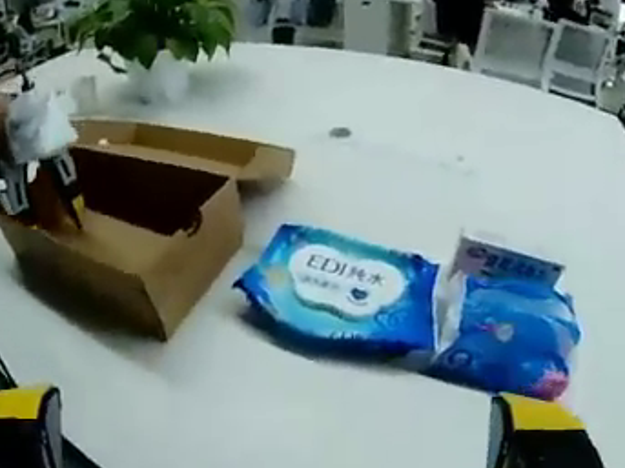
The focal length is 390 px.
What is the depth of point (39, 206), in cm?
46.9
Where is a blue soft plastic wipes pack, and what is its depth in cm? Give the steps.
Pixel: (338, 294)
Opposite edges: (248, 271), (434, 317)
Span in pixels = √((434 − 248)² + (317 − 271)²) = 192 px
True span ≈ 17.3 cm
Distance = focal length × true span ÷ span in pixels = 390 × 17.3 ÷ 192 = 35.1 cm
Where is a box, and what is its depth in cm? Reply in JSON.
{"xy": [139, 213], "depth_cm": 49.1}
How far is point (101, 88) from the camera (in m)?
1.021
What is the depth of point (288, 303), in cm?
33.5
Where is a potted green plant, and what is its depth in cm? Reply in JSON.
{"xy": [159, 22], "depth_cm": 70.3}
